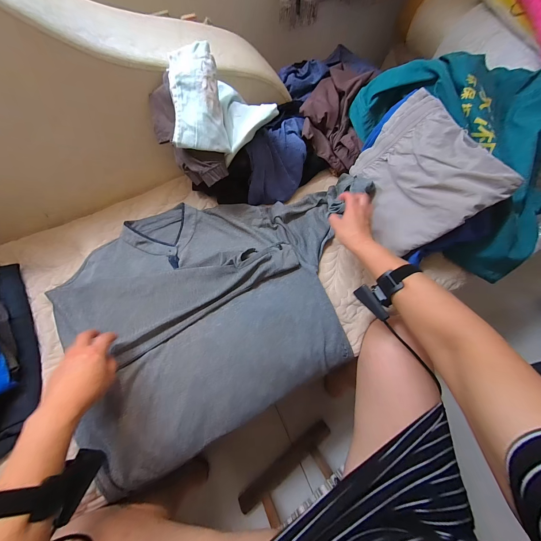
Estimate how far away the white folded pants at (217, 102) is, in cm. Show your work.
Edges: (169, 55), (255, 133)
Physical size ≈ 23.6 cm
Size in pixels = √((255 − 169)² + (133 − 55)²) = 116 px
Focal length ≈ 230 px
Depth = focal length × physical size ÷ size in pixels = 230 × 23.6 ÷ 116 = 46.8 cm
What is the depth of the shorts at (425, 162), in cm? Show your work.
Edges: (397, 103), (502, 200)
Physical size ≈ 33.1 cm
Size in pixels = √((502 − 397)² + (200 − 103)²) = 143 px
Depth = focal length × physical size ÷ size in pixels = 230 × 33.1 ÷ 143 = 53.2 cm
